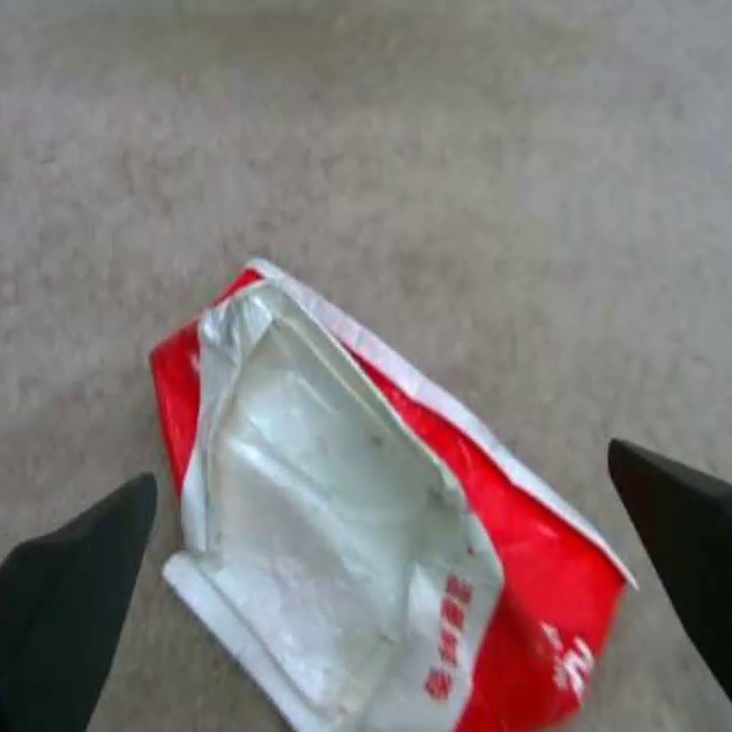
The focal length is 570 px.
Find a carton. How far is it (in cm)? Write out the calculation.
Location: (386, 542)
Edges: (230, 652), (481, 424)
Apparent size = √((481 - 230)² + (652 - 424)²) = 339 px
Real size ≈ 10.4 cm
Depth = focal length · real size / apparent size = 570 · 10.4 / 339 = 17.5 cm
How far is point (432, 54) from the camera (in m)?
0.34
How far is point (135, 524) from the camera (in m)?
0.11
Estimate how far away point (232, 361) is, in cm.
16.8
